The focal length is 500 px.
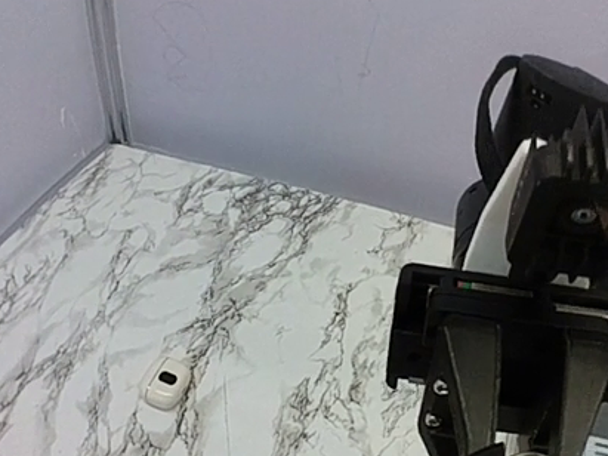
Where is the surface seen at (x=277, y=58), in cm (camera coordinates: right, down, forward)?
(-4.2, -24.4, 69.6)

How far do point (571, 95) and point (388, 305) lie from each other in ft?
1.357

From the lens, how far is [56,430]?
443 millimetres

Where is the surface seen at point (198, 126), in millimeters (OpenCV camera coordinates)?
(-179, -170, 826)

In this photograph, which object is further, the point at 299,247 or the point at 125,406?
the point at 299,247

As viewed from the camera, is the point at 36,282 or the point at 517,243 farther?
the point at 36,282

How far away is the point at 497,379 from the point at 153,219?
0.609 m

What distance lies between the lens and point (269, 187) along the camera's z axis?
2.445 feet

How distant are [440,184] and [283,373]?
0.377 meters

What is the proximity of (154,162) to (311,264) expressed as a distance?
346mm

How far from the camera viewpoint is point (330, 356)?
520mm

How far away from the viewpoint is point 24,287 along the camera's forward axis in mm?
585

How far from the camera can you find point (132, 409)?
46.8 cm

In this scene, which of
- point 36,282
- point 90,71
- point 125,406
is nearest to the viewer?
point 125,406

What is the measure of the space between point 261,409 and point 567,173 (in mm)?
423

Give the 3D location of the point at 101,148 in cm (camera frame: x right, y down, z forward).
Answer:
(-36.4, -14.1, 84.2)

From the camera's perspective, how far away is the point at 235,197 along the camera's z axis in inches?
28.53

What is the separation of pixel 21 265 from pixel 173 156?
357mm

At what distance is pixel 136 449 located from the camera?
434 millimetres

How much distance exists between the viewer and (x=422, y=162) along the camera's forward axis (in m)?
0.707

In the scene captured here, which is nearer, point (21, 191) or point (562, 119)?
point (562, 119)

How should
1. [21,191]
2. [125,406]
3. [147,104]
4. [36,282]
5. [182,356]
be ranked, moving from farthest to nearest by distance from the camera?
[147,104], [21,191], [36,282], [182,356], [125,406]

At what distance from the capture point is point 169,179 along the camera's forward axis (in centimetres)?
75.9
